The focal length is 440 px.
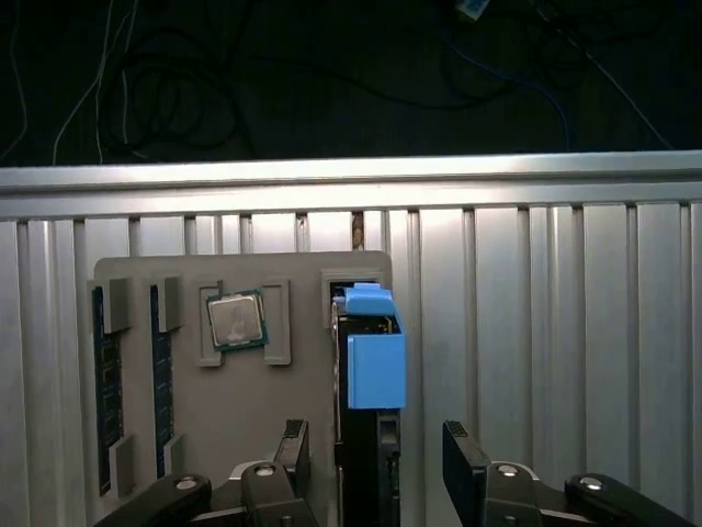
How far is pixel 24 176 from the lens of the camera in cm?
30.6

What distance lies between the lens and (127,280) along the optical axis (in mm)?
297

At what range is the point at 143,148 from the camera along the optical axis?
1.138 m

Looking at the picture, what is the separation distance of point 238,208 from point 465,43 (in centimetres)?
106.3

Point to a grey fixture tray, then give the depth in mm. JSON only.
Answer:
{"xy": [236, 422], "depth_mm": 304}

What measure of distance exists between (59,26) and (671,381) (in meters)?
1.488

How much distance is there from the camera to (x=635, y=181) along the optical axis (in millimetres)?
311

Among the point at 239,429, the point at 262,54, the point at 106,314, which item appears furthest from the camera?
the point at 262,54

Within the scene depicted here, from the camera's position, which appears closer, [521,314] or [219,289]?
[219,289]

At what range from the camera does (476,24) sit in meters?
1.133

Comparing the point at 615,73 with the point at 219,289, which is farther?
the point at 615,73

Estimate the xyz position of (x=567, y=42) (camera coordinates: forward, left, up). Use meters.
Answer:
(1.134, -0.573, 0.600)

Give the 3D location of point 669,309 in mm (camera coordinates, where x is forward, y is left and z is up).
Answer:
(315, -234, -29)

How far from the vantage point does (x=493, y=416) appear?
0.315 metres

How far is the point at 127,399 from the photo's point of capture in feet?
0.989

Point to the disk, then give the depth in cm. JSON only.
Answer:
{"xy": [368, 422], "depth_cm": 15.6}

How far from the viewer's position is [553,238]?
314 mm

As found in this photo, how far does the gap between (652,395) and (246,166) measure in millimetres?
340

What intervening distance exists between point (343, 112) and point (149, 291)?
0.967 meters

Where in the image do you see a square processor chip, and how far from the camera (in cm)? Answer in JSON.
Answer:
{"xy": [236, 321], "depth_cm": 29.0}
